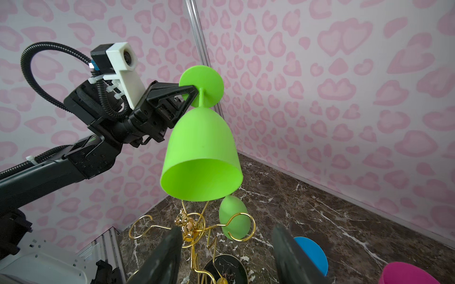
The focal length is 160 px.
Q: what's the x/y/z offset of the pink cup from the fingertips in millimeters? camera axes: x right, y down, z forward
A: (327, 179, 205)
